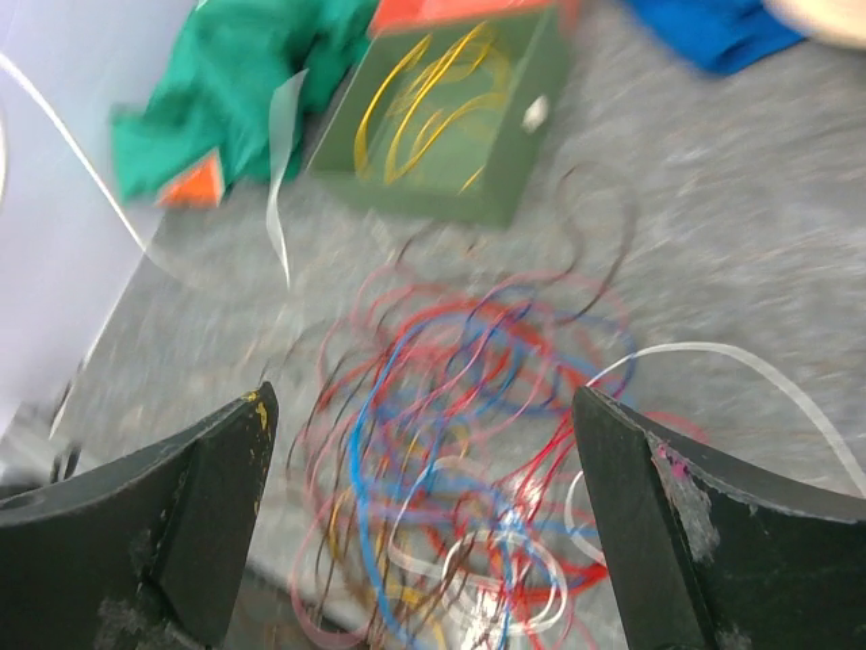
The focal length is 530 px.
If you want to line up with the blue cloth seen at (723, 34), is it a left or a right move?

right

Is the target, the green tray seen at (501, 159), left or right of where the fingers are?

right

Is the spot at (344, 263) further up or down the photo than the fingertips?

up

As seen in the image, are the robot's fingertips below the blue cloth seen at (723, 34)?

yes

